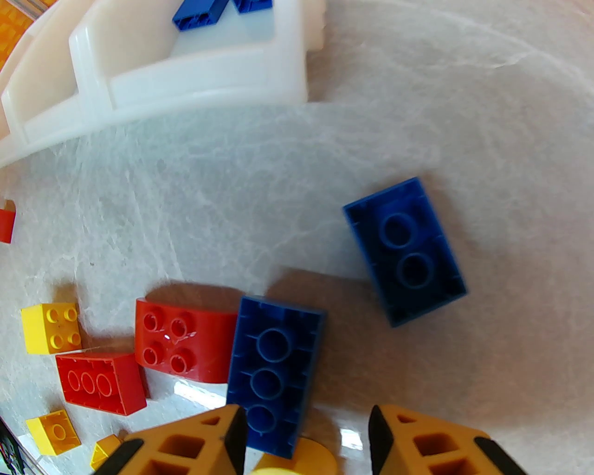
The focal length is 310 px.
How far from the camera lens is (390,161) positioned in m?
0.134

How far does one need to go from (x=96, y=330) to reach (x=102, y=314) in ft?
0.041

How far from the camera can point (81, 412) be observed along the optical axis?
0.157 metres

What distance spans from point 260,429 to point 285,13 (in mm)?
163

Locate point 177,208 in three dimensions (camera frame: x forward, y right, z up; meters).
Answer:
(0.153, -0.065, 0.024)

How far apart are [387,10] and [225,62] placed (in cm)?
12.0

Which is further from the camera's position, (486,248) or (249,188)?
(249,188)

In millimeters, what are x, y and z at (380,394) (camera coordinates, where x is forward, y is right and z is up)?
(125, 36, -61)

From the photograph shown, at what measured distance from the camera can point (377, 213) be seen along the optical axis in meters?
0.114

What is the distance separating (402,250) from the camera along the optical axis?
0.364 feet

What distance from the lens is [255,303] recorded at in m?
0.119

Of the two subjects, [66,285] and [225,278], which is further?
[66,285]

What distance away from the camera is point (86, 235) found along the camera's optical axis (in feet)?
0.549

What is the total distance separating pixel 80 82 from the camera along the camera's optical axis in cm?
11.6

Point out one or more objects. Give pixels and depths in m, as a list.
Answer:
- blue brick [273, 366]: 0.114 m

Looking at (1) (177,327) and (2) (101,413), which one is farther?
(2) (101,413)

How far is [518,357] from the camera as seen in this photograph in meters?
0.113

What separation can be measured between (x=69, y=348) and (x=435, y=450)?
0.203m
